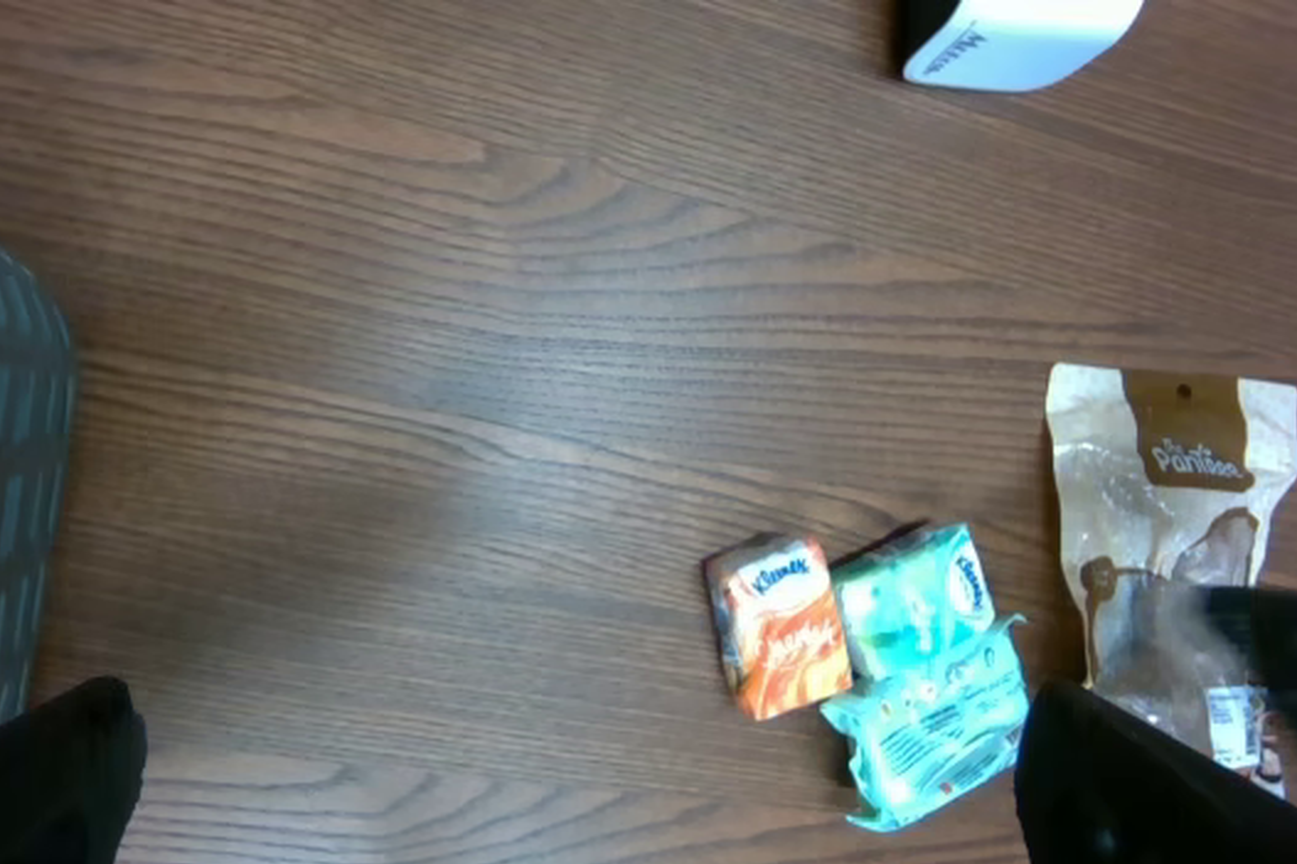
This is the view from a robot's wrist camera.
<question>With pixel columns counted from the left edge, is the centre column minus the white barcode scanner's column positive or negative?</question>
<answer>negative</answer>
<question>Which of the white barcode scanner or the orange packet at (769, 579) has the larger y coordinate if y increases upward in the image?</question>
<answer>the white barcode scanner</answer>
<question>Seen from the reverse side of a transparent slide of this photo, which side of the white barcode scanner is the orange packet at (769, 579) on: right or left?</question>
<answer>right</answer>
